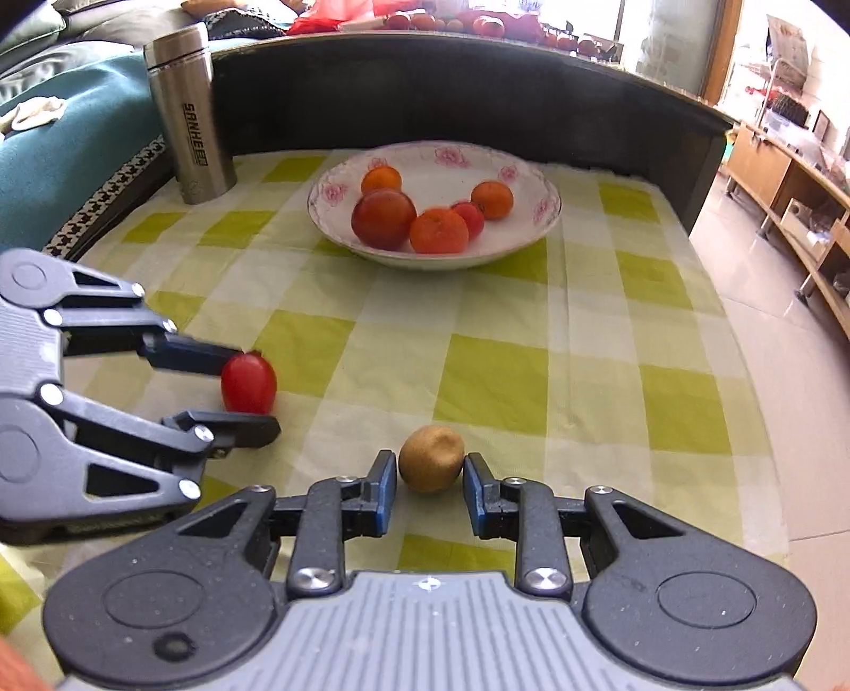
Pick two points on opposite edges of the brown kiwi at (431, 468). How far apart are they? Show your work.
Physical span ≈ 2.6 cm
Opposite edges: (431, 425), (431, 493)
Apparent span = 493 - 425 = 68 px
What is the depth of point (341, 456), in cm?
17.6
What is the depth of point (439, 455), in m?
0.136
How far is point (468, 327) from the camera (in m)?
0.226
